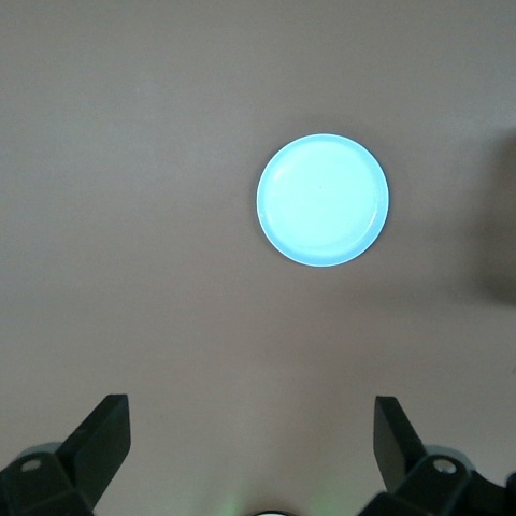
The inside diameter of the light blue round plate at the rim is 173 mm.
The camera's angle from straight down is 12°.
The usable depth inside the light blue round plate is 12 mm.
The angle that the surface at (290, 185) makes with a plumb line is 89°.
